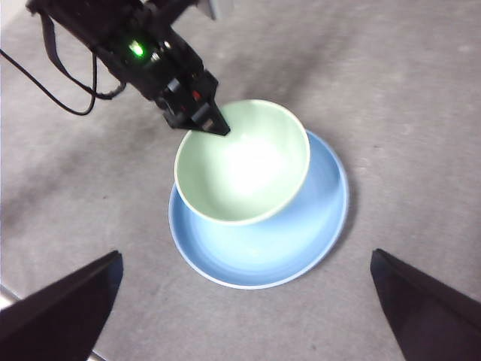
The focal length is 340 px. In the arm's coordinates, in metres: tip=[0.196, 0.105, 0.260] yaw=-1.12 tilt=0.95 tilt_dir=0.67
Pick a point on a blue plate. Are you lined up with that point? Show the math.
Blue plate: pixel (266, 253)
Spot straight below the gripper: (318, 338)
Gap right in the picture ≈ -0.045 m
Gap up in the picture ≈ 0.082 m
Picture right, in the arm's axes = (cos(yaw), sin(yaw)) = (cos(-1.12), sin(-1.12)) = (0.436, -0.900)
Picture up, in the arm's axes = (-sin(yaw), cos(yaw)) = (0.900, 0.436)
Move = gap right · picture right + gap up · picture up = -0.045 · (0.436, -0.900) + 0.082 · (0.900, 0.436) = (0.054, 0.076) m
Goal = tip + move = (0.196, 0.105) + (0.054, 0.076) = (0.250, 0.181) m
Distance to move = √(0.054² + 0.076²) = 0.093 m
Lined up (within 0.02 m)? 0.093 ≥ 0.02, so no
